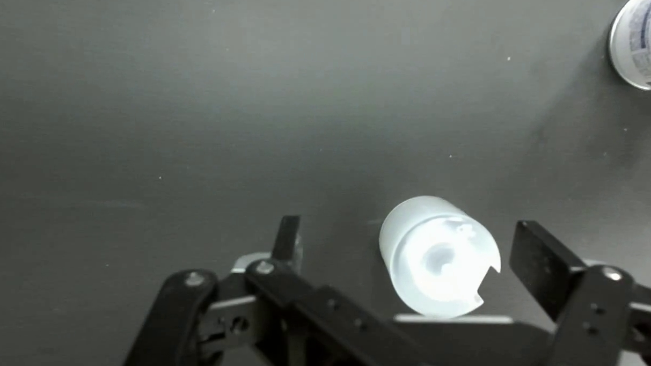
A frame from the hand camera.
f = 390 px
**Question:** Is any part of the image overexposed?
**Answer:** Yes, the inside of the white object is very bright and washed out.

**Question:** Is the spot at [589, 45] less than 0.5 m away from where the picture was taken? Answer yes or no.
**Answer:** Yes.

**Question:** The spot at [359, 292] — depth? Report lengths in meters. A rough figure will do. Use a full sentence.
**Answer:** From the viewpoint of this photo, the spot at [359, 292] is 0.27 m away.

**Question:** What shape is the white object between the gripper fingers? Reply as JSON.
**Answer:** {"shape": "cylindrical"}

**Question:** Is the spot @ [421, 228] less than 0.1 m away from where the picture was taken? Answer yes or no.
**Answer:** No.

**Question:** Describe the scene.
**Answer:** A black gripper is open above a plain dark grey surface, with a white cylindrical object that has a notch in its rim between its fingers. Part of a can-like object is visible at the top right corner.

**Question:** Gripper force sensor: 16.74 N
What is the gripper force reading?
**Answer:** The gripper force sensor reads 16.74 N.

